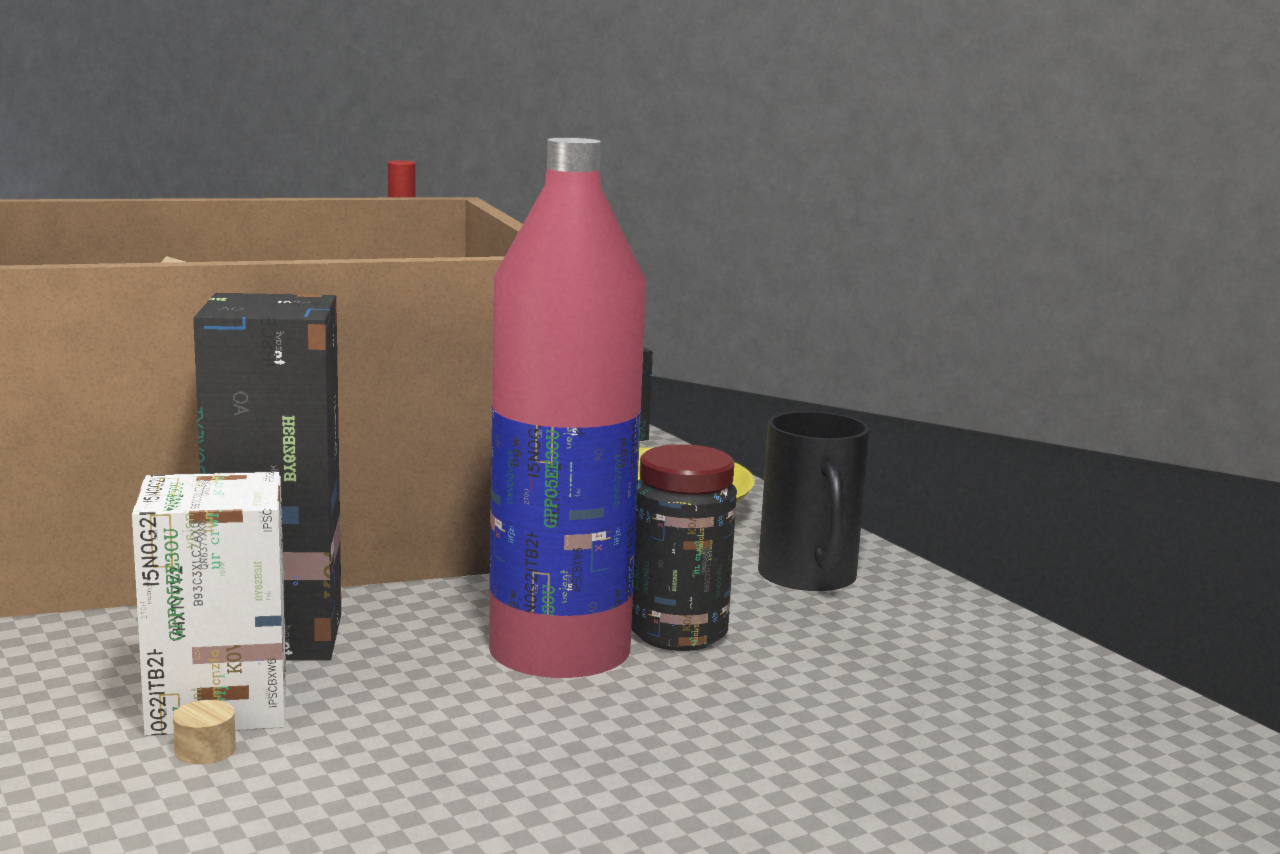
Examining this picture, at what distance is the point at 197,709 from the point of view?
783mm

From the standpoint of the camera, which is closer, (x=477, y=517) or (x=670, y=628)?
(x=670, y=628)

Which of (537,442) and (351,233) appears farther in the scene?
(351,233)

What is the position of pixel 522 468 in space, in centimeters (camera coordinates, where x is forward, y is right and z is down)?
(85.5, -6.7, 2.4)

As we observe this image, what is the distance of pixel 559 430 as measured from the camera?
2.763ft

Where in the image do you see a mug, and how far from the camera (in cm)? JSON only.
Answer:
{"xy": [813, 500], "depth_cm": 101.4}

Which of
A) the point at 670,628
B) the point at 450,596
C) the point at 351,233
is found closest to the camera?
the point at 670,628

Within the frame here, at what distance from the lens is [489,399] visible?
1.001 metres

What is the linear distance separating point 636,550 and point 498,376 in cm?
14.8

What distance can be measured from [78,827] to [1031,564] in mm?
2598

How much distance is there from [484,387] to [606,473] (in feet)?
0.563

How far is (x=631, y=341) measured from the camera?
33.39 inches

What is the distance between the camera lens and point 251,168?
197.60 inches

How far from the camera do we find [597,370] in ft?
2.745

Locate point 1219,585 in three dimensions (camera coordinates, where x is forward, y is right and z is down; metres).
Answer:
(3.002, 1.167, 0.319)

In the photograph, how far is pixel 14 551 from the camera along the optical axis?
36.40 inches

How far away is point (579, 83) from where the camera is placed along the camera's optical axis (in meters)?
4.360

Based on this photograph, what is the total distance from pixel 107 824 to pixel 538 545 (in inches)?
10.84
